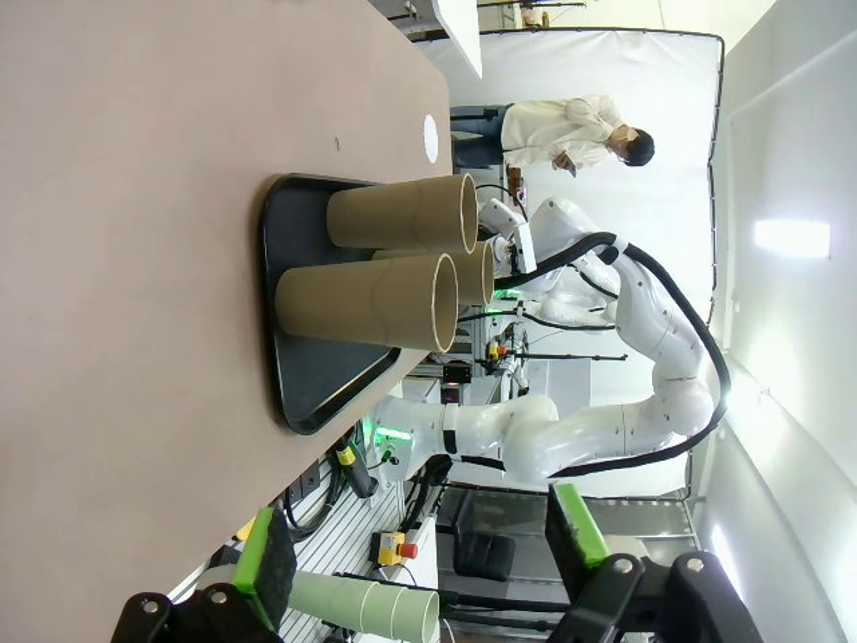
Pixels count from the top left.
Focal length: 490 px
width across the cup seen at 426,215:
70 mm
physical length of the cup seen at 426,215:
166 mm
